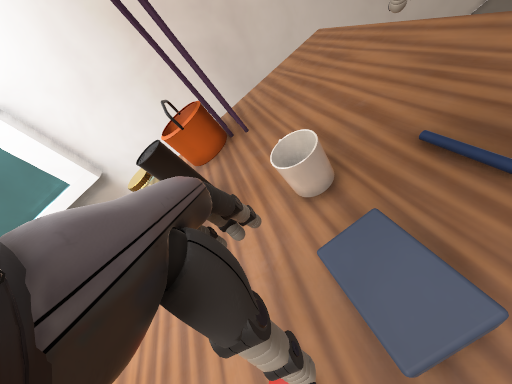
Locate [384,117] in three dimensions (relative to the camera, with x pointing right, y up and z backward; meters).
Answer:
(0.252, 0.146, -0.413)

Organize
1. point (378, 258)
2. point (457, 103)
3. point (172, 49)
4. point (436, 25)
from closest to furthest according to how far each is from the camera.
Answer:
point (378, 258)
point (457, 103)
point (436, 25)
point (172, 49)

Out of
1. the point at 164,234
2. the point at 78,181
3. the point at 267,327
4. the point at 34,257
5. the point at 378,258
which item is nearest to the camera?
the point at 34,257

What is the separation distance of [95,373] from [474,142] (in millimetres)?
438

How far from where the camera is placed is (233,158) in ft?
2.168

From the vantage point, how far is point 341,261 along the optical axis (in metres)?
0.235

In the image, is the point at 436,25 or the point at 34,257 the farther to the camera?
the point at 436,25

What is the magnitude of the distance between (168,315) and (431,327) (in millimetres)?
449

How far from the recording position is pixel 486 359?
0.190 meters

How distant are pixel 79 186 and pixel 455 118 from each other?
1.579 m

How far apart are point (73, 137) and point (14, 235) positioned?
1452 mm

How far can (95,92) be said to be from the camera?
1.056 meters

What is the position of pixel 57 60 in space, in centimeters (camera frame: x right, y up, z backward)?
(-89.5, 59.3, -95.0)

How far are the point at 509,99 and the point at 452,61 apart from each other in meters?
0.147

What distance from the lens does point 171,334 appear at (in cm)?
40.8

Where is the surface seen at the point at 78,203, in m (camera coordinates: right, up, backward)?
(-1.117, -0.072, -1.325)

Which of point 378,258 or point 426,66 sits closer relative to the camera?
point 378,258

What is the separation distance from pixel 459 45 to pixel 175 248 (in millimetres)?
619

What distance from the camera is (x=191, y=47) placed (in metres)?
1.085

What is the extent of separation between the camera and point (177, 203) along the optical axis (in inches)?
3.41

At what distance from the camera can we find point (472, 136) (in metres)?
0.302

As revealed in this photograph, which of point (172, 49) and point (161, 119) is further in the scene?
point (161, 119)

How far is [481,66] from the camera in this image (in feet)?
1.169
